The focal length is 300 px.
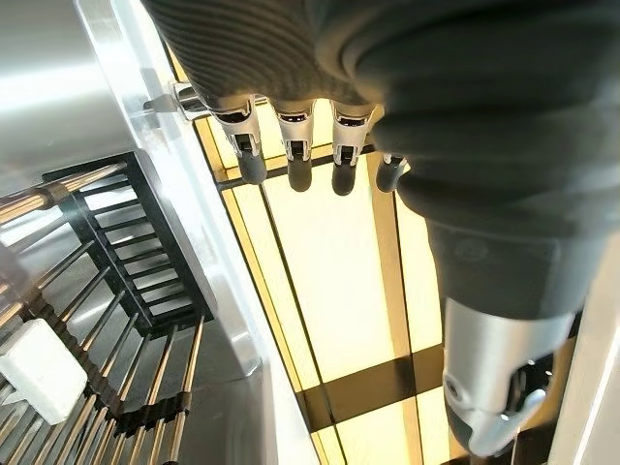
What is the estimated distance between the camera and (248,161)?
0.520ft

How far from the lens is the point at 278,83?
83 millimetres

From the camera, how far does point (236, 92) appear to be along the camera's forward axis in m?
0.089

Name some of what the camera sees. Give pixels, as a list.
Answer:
- small pale block [36,370]

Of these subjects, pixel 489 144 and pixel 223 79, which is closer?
pixel 489 144

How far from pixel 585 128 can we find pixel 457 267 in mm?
29

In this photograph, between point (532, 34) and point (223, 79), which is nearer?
point (532, 34)

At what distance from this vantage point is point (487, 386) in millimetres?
68

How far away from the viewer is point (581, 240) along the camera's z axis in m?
0.050

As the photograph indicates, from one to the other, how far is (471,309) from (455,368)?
1.9 centimetres

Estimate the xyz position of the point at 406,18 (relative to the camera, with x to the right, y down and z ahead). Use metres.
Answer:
(0.013, -0.035, 0.046)

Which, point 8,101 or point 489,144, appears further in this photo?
point 8,101

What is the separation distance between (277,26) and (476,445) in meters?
0.110

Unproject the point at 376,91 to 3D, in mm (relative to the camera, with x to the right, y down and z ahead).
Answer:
(11, -30, 58)

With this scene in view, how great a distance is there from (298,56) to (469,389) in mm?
89

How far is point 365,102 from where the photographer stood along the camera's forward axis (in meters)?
0.092

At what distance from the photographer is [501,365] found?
0.065 meters

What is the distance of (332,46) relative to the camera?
56mm
